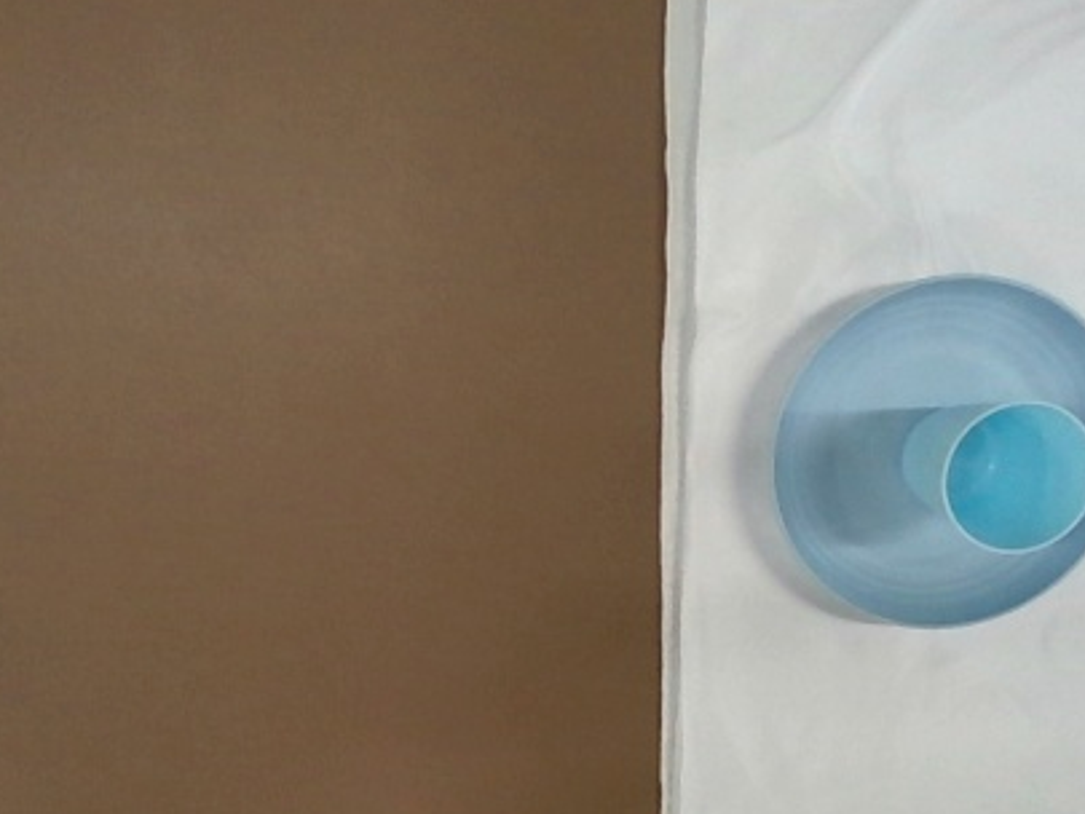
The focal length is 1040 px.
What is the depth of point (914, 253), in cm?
57.5
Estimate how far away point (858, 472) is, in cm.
59.6
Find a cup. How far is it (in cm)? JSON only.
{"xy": [1016, 472], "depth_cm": 55.2}
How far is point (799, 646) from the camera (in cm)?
62.5
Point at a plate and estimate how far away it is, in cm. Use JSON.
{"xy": [850, 477], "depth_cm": 59.7}
